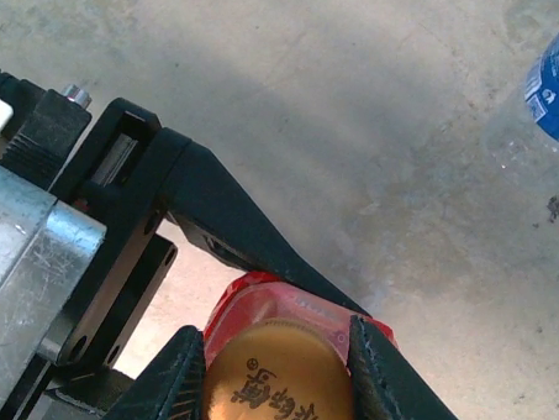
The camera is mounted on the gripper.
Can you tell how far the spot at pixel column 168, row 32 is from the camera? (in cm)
36.7cm.
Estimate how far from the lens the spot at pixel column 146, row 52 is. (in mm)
365mm.
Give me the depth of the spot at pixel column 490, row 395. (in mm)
294mm.
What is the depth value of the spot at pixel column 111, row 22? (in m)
0.373m.
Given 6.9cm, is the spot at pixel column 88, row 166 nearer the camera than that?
No.
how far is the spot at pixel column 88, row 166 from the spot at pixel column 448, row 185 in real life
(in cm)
24.9cm.
